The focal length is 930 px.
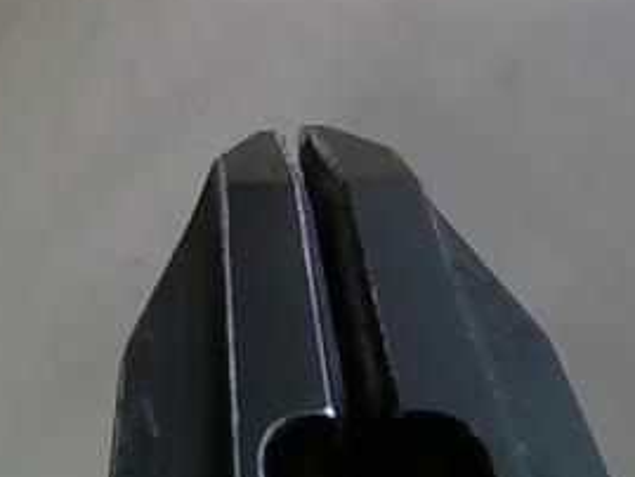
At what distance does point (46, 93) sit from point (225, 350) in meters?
0.093

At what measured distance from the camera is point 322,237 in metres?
0.078

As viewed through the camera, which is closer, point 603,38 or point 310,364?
point 310,364

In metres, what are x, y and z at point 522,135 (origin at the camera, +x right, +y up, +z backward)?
(0.027, 0.014, -0.127)

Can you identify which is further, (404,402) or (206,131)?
(206,131)

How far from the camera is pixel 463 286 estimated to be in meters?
0.072

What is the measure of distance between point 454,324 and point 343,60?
75 mm

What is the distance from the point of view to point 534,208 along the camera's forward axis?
4.86 inches

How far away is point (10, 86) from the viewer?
148 millimetres

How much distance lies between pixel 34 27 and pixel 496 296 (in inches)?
4.18

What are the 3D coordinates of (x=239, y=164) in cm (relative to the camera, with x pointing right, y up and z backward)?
(-0.7, 0.7, -8.4)

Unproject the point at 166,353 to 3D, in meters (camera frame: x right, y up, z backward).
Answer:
(-0.011, -0.008, -0.068)

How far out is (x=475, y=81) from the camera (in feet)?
0.428

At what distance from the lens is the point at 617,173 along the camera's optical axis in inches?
4.83

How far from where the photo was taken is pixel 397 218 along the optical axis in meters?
0.075

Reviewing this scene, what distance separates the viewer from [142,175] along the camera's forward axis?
0.137 m

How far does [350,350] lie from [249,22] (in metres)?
0.085

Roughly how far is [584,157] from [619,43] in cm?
1.7

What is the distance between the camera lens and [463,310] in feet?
0.228
